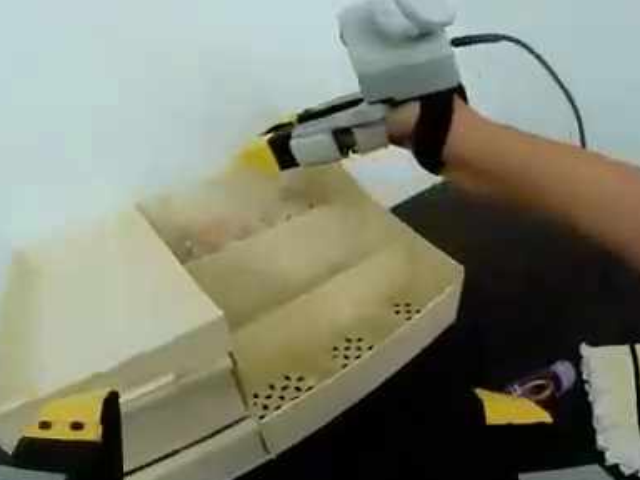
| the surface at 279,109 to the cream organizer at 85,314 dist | 30.2 centimeters. |
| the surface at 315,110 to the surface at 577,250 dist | 39.5 centimeters. |
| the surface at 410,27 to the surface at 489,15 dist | 48.0 centimeters. |
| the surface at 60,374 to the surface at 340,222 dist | 28.4 centimeters. |
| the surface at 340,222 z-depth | 35.5 centimeters. |
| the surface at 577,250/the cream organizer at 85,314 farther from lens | The surface at 577,250. |
